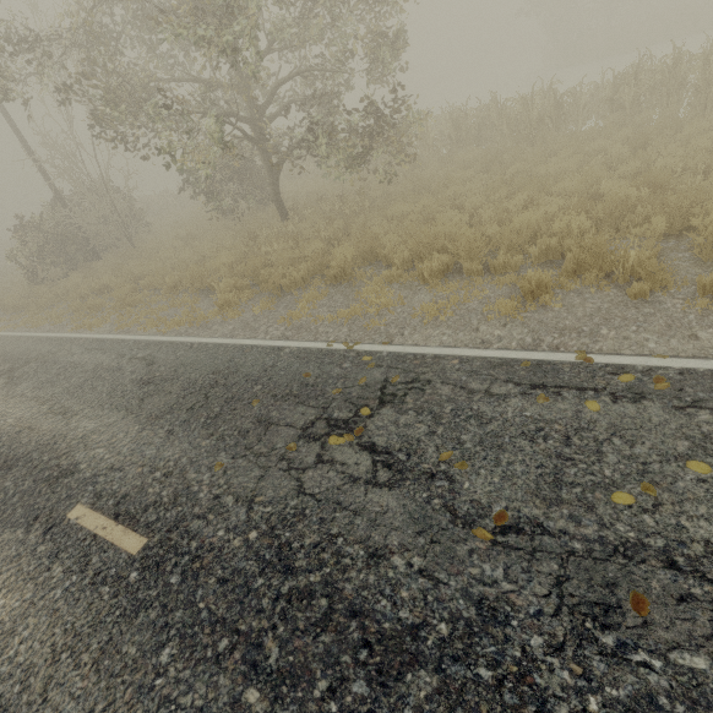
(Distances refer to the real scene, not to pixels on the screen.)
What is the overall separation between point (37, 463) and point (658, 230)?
32.4 feet

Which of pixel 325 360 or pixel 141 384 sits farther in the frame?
pixel 141 384

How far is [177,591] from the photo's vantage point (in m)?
3.49

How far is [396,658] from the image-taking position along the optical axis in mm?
2560

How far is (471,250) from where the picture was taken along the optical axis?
7.28 meters

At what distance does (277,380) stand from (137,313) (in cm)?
787

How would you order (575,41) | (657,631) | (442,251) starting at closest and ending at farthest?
(657,631) < (442,251) < (575,41)

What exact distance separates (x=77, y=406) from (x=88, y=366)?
184 centimetres

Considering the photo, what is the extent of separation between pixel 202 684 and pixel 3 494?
4.72m

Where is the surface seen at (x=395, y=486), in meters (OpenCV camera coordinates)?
(0.37, 1.23, 3.67)

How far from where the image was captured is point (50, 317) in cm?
1407

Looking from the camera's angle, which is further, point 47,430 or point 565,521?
point 47,430

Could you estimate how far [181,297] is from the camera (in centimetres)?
1161

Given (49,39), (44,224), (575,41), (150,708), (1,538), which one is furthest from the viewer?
(575,41)

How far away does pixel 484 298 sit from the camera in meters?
6.43

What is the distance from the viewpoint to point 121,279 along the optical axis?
14470mm

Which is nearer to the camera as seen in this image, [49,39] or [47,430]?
[47,430]

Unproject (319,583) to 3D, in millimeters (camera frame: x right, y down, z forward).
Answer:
(-294, 1826, 3138)

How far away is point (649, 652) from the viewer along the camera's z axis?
86.1 inches

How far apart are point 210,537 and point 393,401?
2405mm

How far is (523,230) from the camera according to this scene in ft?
24.3

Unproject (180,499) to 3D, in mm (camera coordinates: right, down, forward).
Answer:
(-1950, 1593, 4425)

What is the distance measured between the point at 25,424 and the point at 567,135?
15560mm
